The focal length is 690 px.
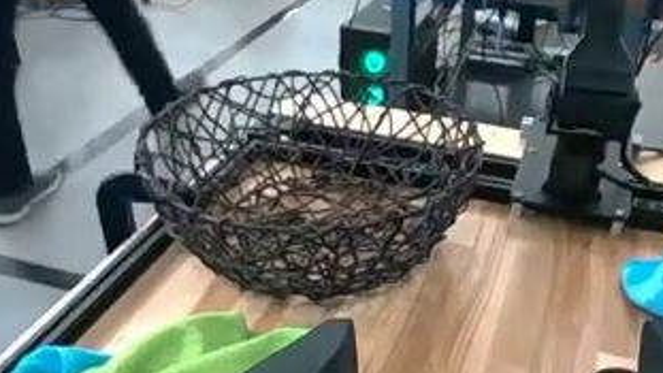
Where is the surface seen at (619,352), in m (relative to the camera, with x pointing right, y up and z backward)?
(0.241, -0.139, -0.543)

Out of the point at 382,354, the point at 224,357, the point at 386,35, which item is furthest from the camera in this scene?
the point at 386,35

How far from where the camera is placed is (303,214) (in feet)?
2.355

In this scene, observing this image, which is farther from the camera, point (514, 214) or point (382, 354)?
point (514, 214)

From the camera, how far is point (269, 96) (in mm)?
798

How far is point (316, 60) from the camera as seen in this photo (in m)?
3.355

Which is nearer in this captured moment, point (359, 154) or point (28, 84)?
point (359, 154)

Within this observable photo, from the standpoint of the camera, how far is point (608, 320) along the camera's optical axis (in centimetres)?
57.7

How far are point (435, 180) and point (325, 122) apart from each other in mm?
164

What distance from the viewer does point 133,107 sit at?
3.015m

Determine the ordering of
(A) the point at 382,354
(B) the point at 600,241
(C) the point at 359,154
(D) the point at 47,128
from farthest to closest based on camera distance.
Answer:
1. (D) the point at 47,128
2. (C) the point at 359,154
3. (B) the point at 600,241
4. (A) the point at 382,354

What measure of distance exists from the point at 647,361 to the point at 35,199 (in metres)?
2.509

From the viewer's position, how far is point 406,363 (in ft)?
1.797

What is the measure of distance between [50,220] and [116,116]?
74.3 cm

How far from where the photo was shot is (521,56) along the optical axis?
2.645 meters

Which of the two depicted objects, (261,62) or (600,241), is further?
(261,62)

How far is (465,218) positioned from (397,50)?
1.340 meters

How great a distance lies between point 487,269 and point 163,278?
11.78 inches

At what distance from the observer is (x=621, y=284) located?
61.9cm

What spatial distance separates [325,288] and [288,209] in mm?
142

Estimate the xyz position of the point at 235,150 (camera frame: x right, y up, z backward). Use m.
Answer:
(-0.099, 0.038, -0.775)

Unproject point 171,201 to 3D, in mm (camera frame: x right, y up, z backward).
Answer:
(-126, -13, -588)

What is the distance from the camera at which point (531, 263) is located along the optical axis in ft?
2.149
